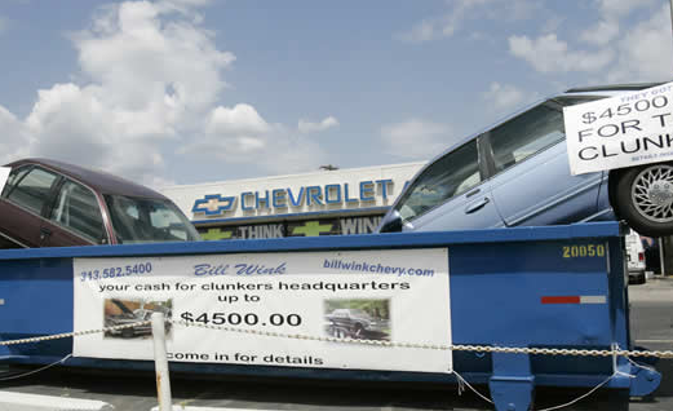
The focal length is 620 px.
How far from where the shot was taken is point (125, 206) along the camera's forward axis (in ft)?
26.5

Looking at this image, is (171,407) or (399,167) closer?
(171,407)

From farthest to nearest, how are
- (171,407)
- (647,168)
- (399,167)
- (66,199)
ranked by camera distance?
(399,167), (66,199), (647,168), (171,407)

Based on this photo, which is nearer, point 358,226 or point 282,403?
point 282,403

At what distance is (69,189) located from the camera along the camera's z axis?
317 inches

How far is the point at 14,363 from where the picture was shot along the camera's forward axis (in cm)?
668

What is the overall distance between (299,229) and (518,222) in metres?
24.4

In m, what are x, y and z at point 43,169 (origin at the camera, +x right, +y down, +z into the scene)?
(-3.86, -0.47, 8.31)

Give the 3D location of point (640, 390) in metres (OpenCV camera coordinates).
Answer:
(2.38, 1.45, 4.76)

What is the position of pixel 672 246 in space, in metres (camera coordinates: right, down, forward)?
(15.34, 1.86, 27.77)

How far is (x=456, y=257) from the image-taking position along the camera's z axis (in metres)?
4.86

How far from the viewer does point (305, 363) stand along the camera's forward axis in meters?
5.24

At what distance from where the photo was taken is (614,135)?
5215mm

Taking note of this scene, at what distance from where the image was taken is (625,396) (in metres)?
5.28

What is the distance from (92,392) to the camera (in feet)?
20.9

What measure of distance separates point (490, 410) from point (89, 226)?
527 cm

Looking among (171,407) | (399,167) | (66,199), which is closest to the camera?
(171,407)

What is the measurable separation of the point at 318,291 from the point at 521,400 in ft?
5.94

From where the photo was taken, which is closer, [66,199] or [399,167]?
[66,199]

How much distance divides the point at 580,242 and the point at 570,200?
99 centimetres

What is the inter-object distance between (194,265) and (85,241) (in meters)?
2.68

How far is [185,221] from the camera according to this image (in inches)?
349

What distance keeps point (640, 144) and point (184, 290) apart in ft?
13.7
